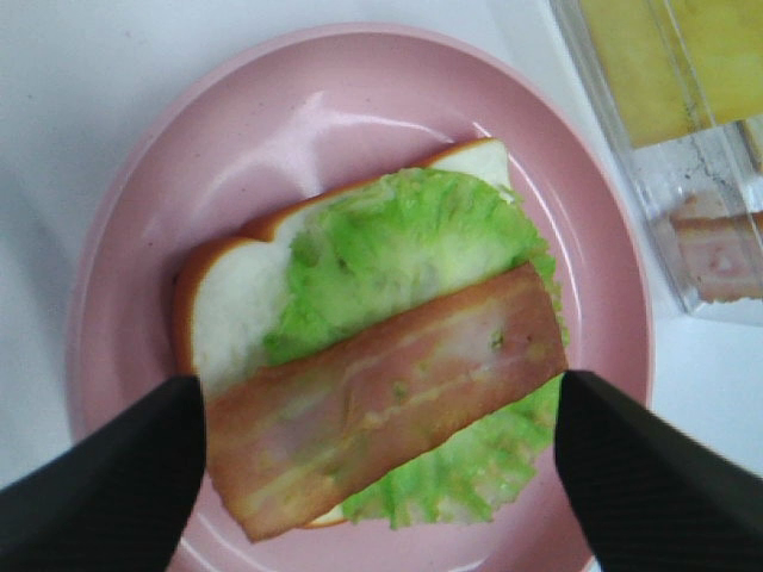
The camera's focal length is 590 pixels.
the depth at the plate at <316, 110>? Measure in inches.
The depth is 7.8 in.

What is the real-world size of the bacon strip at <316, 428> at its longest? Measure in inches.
Roughly 4.9 in at its longest.

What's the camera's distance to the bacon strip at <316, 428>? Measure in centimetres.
I'd say 16.7 cm.

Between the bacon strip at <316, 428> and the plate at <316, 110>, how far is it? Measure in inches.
That's roughly 4.0 in.

